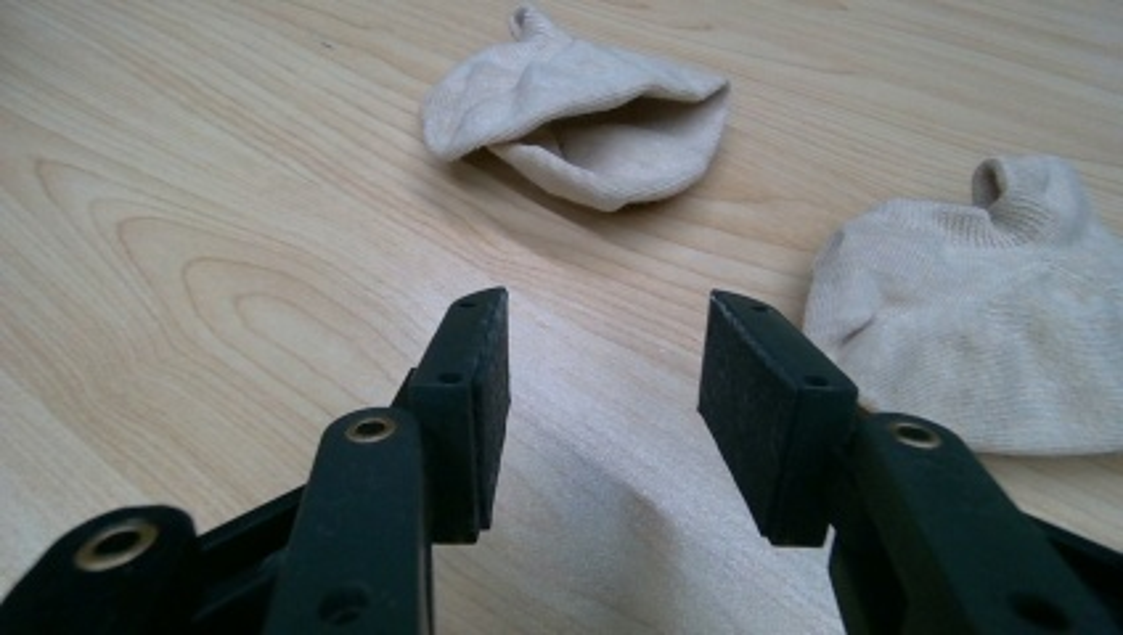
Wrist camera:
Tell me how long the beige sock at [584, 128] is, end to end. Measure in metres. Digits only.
0.096
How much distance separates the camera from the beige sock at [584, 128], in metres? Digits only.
0.189
